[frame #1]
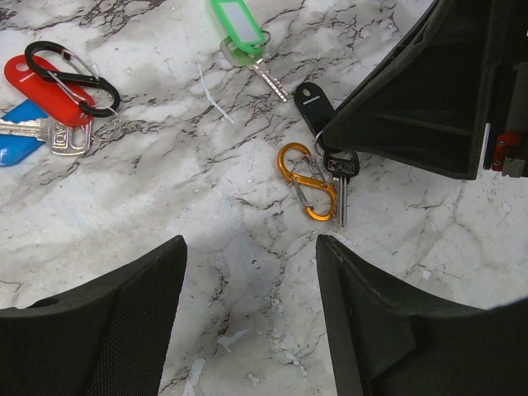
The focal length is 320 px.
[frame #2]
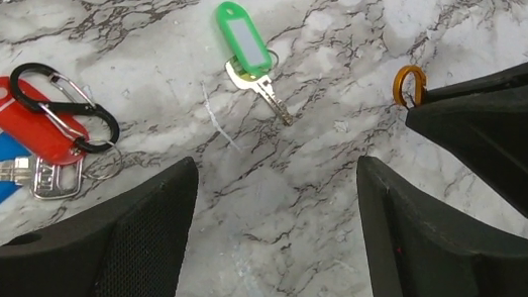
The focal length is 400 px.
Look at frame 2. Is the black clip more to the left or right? left
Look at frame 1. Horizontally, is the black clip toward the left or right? left
